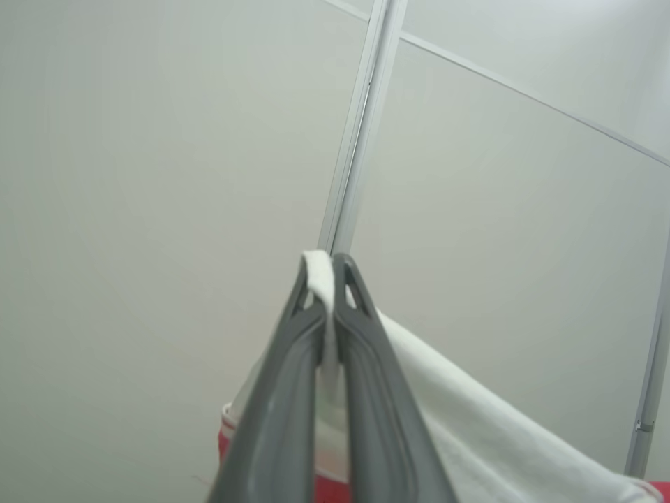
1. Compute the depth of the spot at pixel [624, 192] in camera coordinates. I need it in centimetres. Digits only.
96.1
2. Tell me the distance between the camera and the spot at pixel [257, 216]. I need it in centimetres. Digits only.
66.0
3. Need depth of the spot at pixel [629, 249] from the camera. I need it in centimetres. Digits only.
97.0
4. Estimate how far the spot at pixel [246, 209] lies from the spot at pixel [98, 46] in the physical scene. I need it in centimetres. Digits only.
37.3
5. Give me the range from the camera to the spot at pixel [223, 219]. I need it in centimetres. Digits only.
63.9
